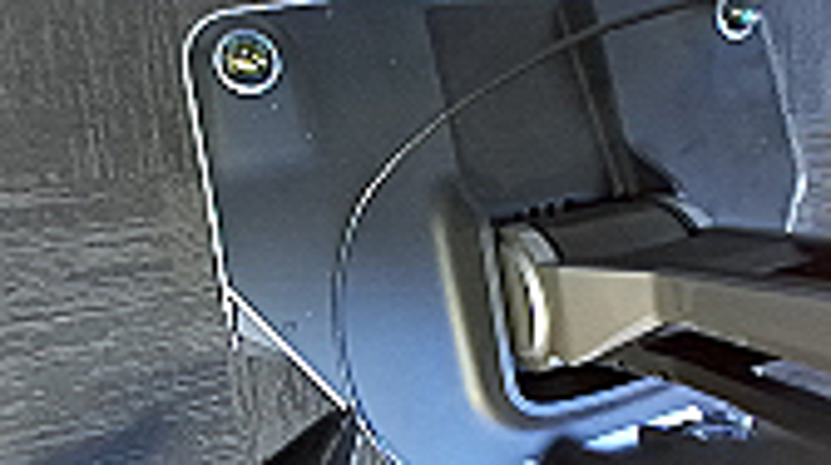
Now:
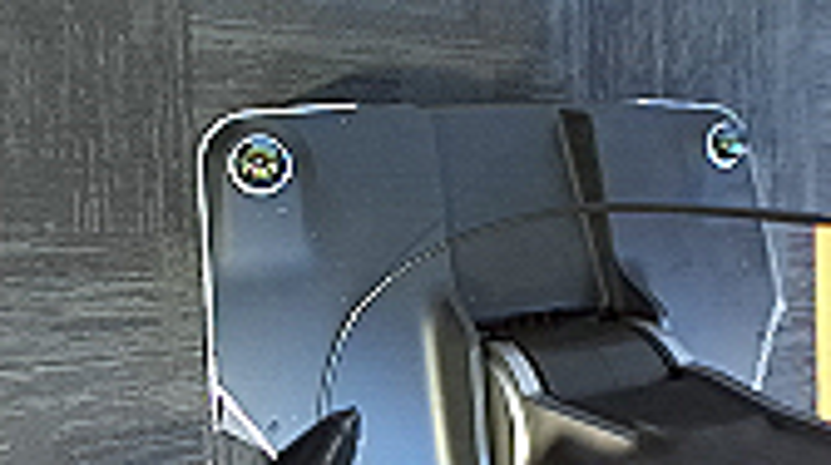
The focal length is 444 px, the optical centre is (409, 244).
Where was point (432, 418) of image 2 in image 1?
[449, 309]
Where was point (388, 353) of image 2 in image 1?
[398, 248]
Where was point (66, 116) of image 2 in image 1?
[52, 62]
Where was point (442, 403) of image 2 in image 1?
[458, 292]
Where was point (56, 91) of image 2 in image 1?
[39, 37]
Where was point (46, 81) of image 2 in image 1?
[27, 27]
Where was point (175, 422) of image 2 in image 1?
[197, 363]
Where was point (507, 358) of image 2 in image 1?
[521, 235]
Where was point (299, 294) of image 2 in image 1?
[301, 193]
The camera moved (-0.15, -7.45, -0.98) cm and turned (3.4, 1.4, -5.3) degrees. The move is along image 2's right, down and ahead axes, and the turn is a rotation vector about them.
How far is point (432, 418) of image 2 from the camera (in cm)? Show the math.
Match in image 1: (449, 309)
Lens distortion: small
Corrected for the turn = (449, 309) rotated by (-3.4, -1.4, 5.3) degrees = (431, 339)
Disparity in y = 339 - 418 = -79 px
Pixels from centre = 339 - 244 = 95 px
Depth = (focal length × move down - pixels from centre × move ahead) / disparity = (444 × (-7.45) - 95 × (-0.98)) / (-79) = (-3307.8 - (-93.1)) / (-79) = -3214.7 / (-79) = 40.7 cm
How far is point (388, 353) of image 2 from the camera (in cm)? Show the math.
Match in image 1: (398, 248)
Lens distortion: small
Corrected for the turn = (398, 248) rotated by (-3.4, -1.4, 5.3) degrees = (386, 273)
Disparity in y = 273 - 353 = -80 px
Pixels from centre = 273 - 244 = 29 px
Depth = (focal length × move down - pixels from centre × move ahead) / disparity = (444 × (-7.45) - 29 × (-0.98)) / (-80) = (-3307.8 - (-28.42)) / (-80) = -3279.38 / (-80) = 41.0 cm
